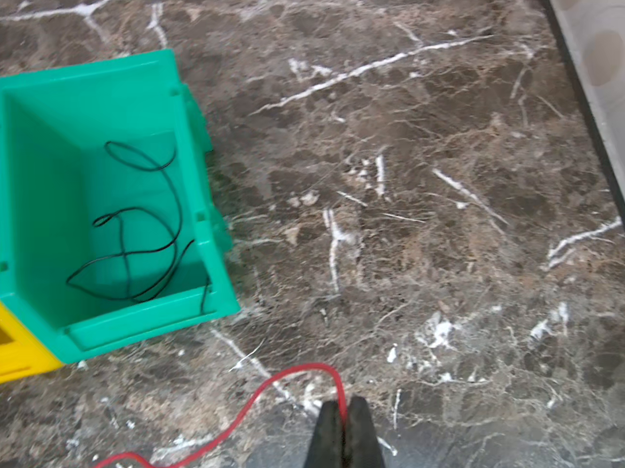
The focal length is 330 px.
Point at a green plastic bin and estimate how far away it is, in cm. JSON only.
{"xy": [58, 114], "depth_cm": 24.3}
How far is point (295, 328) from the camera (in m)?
0.272
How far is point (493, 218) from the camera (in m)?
0.312
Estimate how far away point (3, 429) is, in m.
0.237
